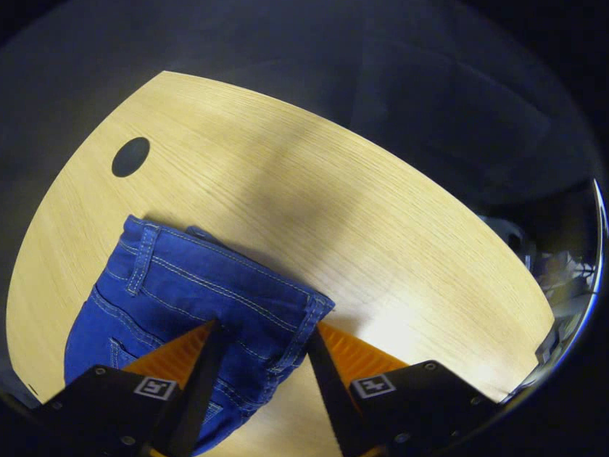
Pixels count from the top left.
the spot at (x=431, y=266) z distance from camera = 15 cm
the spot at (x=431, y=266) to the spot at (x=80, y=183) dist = 38 cm
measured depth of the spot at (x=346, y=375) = 8 cm
